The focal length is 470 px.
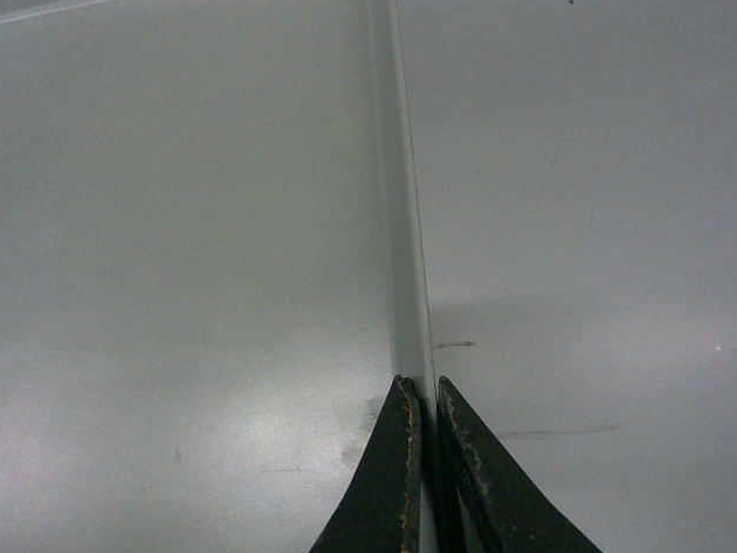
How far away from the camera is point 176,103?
148 mm

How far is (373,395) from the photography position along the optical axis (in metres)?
0.110

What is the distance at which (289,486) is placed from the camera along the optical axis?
0.354 feet

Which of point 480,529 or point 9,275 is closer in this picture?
point 480,529

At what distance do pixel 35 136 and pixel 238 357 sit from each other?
109mm

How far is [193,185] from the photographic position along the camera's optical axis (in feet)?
0.447

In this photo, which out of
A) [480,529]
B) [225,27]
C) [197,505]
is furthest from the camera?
[225,27]

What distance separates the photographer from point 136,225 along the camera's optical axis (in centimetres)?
13.3

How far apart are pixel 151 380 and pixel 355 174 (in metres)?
0.074

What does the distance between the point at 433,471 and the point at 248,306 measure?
0.201 feet

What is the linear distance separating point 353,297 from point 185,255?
1.90 inches

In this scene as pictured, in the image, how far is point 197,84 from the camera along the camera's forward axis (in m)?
0.149

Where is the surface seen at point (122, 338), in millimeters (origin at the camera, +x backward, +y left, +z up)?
(-121, 63, -16)

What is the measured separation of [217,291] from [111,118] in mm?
75

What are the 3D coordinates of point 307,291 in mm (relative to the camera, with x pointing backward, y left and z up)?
(-119, 15, -4)

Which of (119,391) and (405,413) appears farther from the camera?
(119,391)

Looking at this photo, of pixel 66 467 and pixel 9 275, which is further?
pixel 9 275

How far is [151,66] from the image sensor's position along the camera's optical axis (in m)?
0.156

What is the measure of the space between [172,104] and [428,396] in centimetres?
12.0

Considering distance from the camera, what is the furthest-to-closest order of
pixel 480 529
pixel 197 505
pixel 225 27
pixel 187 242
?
pixel 225 27, pixel 187 242, pixel 197 505, pixel 480 529

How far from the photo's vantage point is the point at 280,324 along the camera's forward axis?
11.8 cm

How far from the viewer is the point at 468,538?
0.071 meters

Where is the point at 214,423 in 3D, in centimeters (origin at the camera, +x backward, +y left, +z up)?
(-11.2, 3.7, -3.5)
